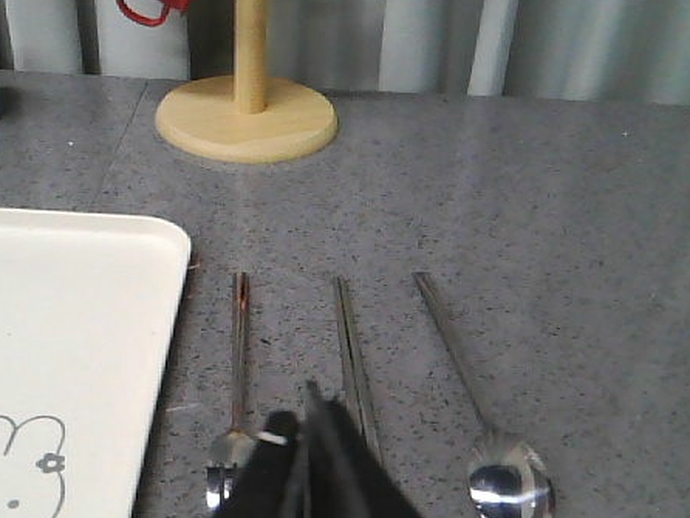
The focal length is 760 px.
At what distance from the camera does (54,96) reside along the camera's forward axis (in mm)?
633

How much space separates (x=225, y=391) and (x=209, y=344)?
36 mm

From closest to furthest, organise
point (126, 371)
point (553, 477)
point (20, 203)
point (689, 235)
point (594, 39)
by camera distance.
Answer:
point (553, 477)
point (126, 371)
point (20, 203)
point (689, 235)
point (594, 39)

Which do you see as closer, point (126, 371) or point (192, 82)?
point (126, 371)

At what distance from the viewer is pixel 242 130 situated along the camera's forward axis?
23.02 inches

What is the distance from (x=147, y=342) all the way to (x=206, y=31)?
389mm

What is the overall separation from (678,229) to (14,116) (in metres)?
0.503

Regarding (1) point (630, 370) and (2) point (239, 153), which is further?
(2) point (239, 153)

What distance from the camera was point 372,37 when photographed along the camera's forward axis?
0.694 metres

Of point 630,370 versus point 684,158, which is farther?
point 684,158

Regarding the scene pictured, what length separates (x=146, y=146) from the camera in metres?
0.575

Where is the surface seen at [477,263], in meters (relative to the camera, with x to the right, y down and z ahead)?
(0.083, 0.003, 0.485)

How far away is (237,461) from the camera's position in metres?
0.335

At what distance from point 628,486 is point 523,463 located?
0.151 ft

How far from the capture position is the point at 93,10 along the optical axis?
676 millimetres

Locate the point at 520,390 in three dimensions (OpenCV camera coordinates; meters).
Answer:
(0.089, 0.067, 0.395)

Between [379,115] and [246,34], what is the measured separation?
5.41 inches

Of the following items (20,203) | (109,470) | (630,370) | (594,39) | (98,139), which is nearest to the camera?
(109,470)

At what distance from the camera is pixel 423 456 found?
353 millimetres

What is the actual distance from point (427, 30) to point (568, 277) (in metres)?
0.297

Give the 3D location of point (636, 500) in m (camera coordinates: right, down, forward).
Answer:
(0.127, 0.106, 0.345)

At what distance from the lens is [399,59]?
693 mm

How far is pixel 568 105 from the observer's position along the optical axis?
707mm
